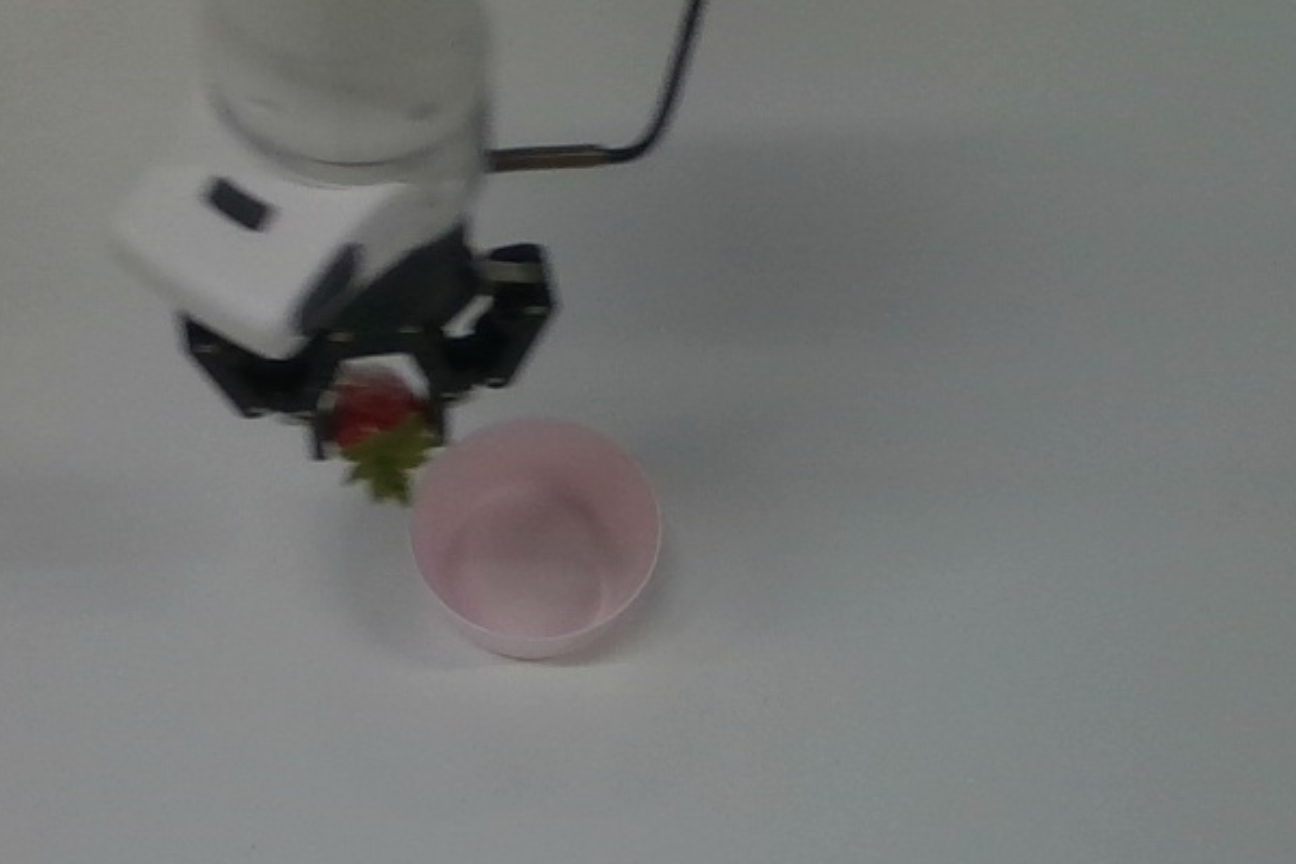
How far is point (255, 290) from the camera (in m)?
0.570
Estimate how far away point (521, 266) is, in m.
0.708
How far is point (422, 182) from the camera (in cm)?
58.6
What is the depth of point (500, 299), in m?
0.715
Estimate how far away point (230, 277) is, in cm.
57.1
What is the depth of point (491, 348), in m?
0.747
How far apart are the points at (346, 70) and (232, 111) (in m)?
0.058
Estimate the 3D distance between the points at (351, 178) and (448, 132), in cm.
3.2
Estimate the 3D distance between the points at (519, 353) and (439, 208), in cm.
13.7
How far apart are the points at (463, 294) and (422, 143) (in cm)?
12.8
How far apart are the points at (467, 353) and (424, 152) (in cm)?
17.9
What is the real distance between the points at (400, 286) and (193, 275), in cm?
8.8
